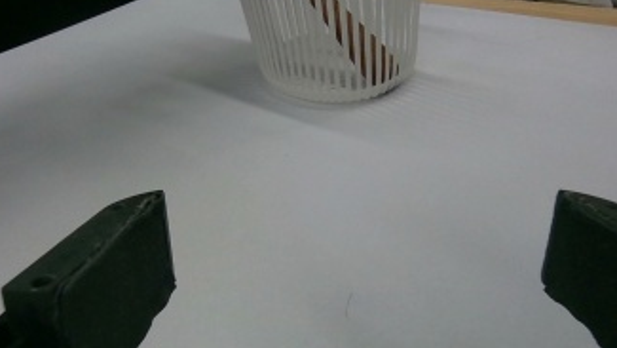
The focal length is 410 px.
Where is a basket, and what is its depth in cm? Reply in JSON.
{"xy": [331, 8], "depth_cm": 25.1}
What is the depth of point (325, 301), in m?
0.18
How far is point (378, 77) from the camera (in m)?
0.29
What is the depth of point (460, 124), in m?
0.26
